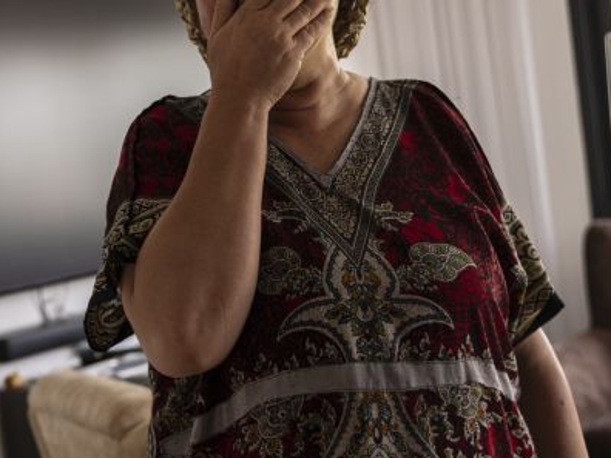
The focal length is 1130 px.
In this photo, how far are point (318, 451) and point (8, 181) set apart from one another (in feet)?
6.46

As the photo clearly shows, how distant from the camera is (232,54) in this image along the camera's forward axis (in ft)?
2.91

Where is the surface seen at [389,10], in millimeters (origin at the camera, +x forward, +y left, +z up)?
(4452, -317, 842)

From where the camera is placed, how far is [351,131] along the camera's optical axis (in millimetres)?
1016

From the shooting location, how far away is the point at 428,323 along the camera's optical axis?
93 centimetres

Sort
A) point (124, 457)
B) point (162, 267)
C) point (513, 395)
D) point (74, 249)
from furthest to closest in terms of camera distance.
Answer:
point (74, 249) → point (124, 457) → point (513, 395) → point (162, 267)

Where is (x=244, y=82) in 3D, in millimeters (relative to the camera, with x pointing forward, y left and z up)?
(876, 47, 113)

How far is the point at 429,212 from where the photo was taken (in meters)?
0.98

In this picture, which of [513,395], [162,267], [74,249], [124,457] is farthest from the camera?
[74,249]

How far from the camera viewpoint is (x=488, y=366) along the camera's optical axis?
97 cm

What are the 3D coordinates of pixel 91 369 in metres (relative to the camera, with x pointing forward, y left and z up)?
(2.91, 0.56, -0.37)

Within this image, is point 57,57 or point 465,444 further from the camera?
point 57,57

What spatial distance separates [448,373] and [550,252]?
3560 mm

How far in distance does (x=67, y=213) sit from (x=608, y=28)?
247cm

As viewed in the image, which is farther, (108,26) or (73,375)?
(108,26)

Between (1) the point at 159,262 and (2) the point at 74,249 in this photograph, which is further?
(2) the point at 74,249

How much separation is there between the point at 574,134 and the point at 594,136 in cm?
7

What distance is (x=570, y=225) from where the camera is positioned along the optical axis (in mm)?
4430

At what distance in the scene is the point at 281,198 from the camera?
3.09ft

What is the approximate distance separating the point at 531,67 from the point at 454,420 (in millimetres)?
3529

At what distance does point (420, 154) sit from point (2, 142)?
73.2 inches

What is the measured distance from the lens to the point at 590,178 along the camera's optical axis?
4.40 meters

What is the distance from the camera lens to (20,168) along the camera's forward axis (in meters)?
2.72
